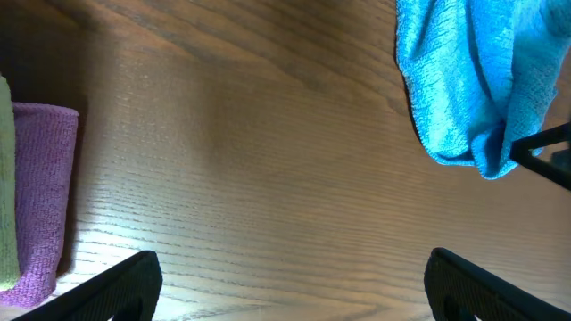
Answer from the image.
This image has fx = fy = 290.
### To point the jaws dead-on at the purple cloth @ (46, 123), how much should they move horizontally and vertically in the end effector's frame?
Left by 13.7 cm and up by 2.0 cm

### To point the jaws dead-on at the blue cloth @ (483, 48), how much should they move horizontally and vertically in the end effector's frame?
Right by 18.2 cm and up by 4.9 cm

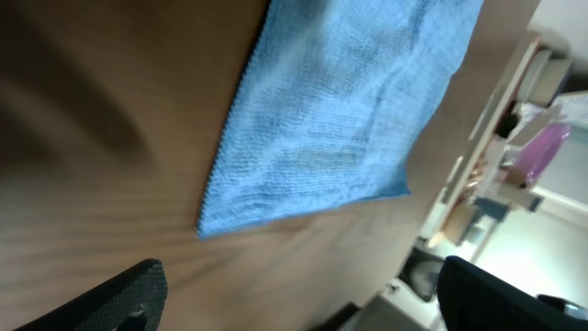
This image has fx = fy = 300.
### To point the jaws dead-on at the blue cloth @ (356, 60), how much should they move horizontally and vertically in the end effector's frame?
Right by 3.9 cm and up by 4.9 cm

